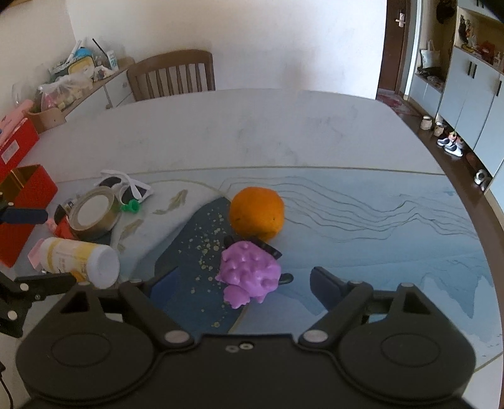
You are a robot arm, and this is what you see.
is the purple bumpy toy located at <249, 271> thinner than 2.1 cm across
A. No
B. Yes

A.

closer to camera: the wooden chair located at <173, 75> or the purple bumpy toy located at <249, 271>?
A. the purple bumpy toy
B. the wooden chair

A.

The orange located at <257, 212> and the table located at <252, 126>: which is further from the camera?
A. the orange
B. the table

B.

